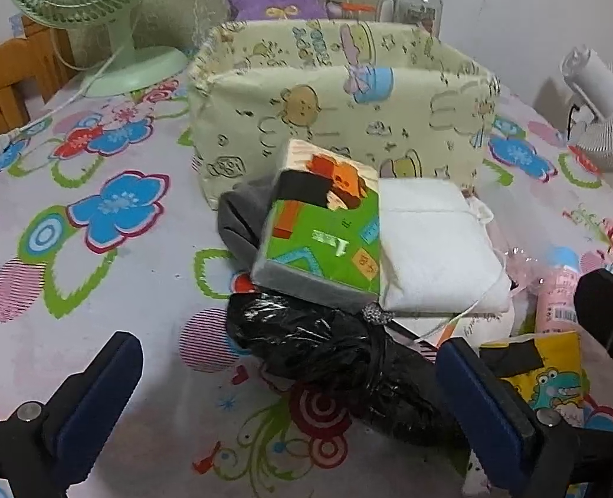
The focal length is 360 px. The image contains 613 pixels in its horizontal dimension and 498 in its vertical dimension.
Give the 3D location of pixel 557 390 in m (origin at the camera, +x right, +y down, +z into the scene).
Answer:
(0.106, 0.061, 0.118)

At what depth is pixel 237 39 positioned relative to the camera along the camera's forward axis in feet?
0.931

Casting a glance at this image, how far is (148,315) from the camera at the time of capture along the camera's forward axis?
18.7cm

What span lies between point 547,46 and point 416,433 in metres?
0.881

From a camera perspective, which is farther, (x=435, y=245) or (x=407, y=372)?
(x=435, y=245)

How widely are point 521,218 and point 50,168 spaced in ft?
1.402

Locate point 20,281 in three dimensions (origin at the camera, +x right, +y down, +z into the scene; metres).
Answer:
(-0.198, 0.025, 0.195)

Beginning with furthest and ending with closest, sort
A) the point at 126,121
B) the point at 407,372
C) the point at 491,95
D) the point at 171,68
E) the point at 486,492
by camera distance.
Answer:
1. the point at 171,68
2. the point at 126,121
3. the point at 491,95
4. the point at 407,372
5. the point at 486,492

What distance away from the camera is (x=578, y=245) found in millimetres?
230

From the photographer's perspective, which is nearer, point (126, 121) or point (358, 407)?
point (358, 407)

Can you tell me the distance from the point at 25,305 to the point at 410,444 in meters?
0.239

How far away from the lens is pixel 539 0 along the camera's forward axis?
1.714 feet

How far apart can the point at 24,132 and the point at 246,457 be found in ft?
1.548

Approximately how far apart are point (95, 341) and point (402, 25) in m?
0.361

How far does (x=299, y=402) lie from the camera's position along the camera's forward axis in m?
0.158

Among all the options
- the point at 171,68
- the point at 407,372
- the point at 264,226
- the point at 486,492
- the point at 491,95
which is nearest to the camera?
the point at 486,492

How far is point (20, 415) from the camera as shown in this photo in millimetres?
58

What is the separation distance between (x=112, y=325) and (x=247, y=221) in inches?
3.90

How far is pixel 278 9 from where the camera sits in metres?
0.421

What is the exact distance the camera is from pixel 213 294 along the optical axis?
199mm

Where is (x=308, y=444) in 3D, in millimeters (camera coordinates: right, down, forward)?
(2, 86, 144)

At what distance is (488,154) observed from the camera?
312 millimetres
